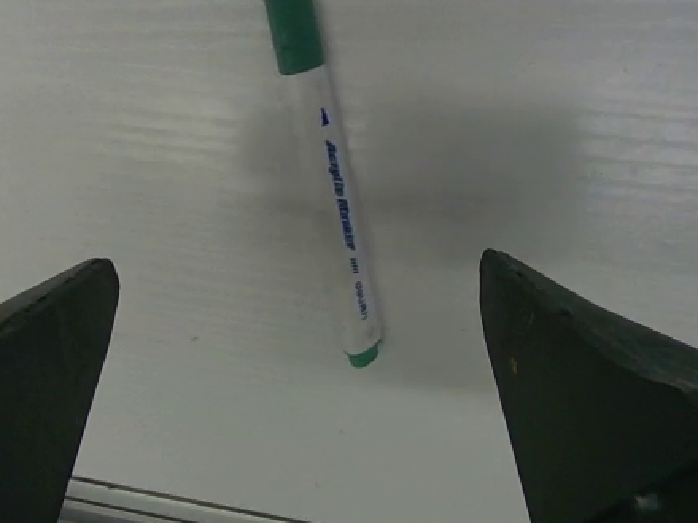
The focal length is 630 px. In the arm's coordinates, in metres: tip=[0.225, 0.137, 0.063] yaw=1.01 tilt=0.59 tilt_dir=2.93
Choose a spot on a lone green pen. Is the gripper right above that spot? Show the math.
Lone green pen: at (336, 193)
Spot straight below the gripper: (333, 207)
Gap right in the image ~ 0.000 m
Gap up in the image ~ 0.005 m
Image right, in the arm's axes = (cos(yaw), sin(yaw)) = (cos(1.01), sin(1.01)) = (0.532, 0.847)
Image up, in the arm's axes = (-sin(yaw), cos(yaw)) = (-0.847, 0.532)
Move = gap right * image right + gap up * image up = 0.000 * (0.532, 0.847) + 0.005 * (-0.847, 0.532) = (-0.004, 0.003) m
Target = tip + move = (0.225, 0.137) + (-0.004, 0.003) = (0.221, 0.140) m
Distance to move = sqrt((-0.004)**2 + 0.003**2) = 0.005 m
Lined up (within 0.02 m)? 0.005 < 0.02, so yes
